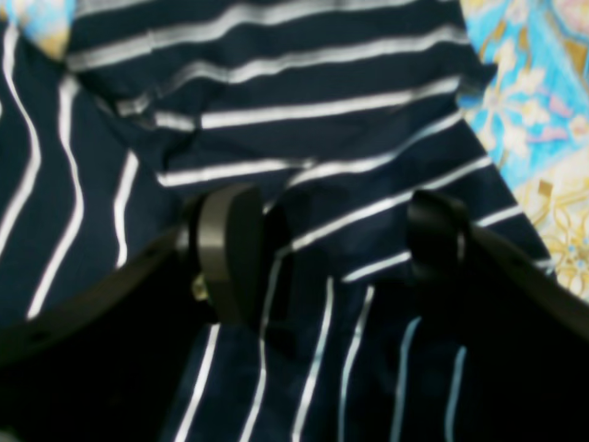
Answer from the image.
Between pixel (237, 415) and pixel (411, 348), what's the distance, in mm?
81 mm
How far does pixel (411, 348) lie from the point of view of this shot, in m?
0.145 m
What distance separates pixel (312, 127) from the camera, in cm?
16.0 cm
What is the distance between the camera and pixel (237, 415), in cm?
14.7 cm
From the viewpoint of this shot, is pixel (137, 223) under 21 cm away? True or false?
True
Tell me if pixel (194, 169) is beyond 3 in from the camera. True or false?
True
